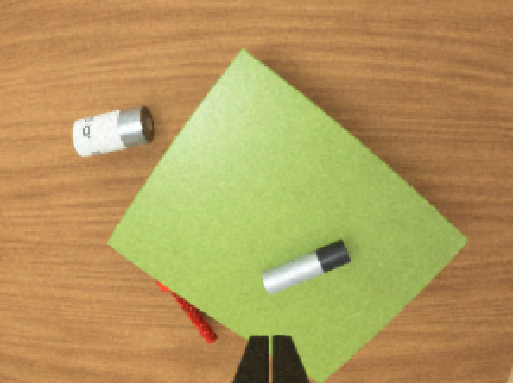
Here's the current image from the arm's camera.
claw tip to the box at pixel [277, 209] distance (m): 0.121
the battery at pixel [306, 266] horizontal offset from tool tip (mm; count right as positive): 20
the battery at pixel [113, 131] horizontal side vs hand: left
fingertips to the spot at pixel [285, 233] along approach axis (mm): 121
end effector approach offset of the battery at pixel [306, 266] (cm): 10.8
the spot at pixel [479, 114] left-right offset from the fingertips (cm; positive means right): 14.7
